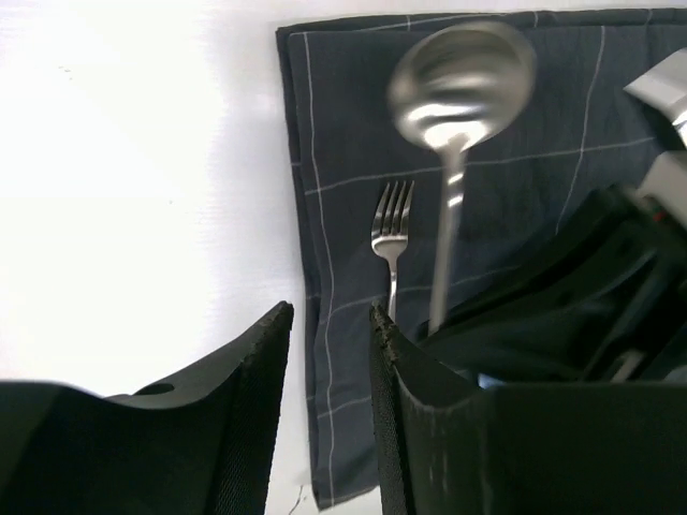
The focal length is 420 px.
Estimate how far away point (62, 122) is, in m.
0.23
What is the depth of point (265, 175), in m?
0.26
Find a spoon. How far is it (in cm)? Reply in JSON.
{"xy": [462, 85], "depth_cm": 20.0}
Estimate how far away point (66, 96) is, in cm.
22.1
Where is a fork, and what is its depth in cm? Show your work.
Location: (390, 225)
Edge pixels: (373, 247), (403, 251)
Apparent span = sqrt((403 - 373)**2 + (251 - 247)**2) = 30 px
Real span ~ 2.2 cm
Distance = focal length * real span / apparent span = 420 * 2.2 / 30 = 30.8 cm
